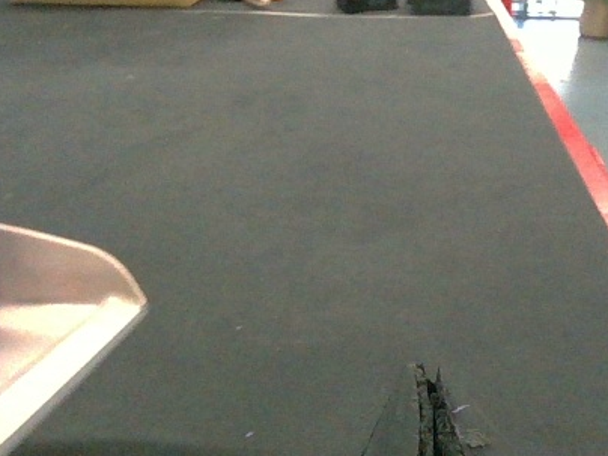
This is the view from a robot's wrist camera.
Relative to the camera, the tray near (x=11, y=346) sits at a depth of 30 centimeters.
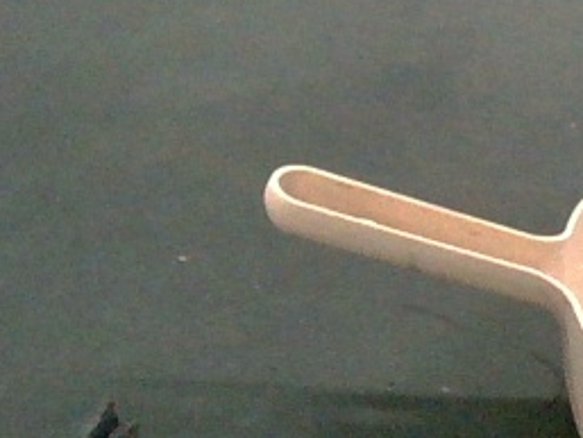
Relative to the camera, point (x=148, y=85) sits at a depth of 74 centimeters.
